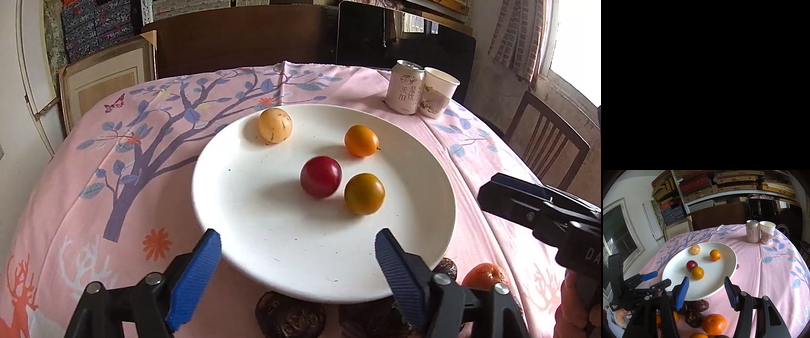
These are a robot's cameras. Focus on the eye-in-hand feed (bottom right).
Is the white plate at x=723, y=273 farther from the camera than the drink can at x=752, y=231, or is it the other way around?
the drink can
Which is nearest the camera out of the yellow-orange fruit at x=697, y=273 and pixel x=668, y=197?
the yellow-orange fruit at x=697, y=273
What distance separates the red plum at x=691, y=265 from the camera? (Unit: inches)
9.7 inches
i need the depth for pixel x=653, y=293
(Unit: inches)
4.3 inches
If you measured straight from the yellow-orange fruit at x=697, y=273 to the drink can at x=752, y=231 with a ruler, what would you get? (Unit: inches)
10.3 inches
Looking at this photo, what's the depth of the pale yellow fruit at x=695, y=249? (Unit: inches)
12.7 inches
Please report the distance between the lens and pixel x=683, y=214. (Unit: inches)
47.1 inches
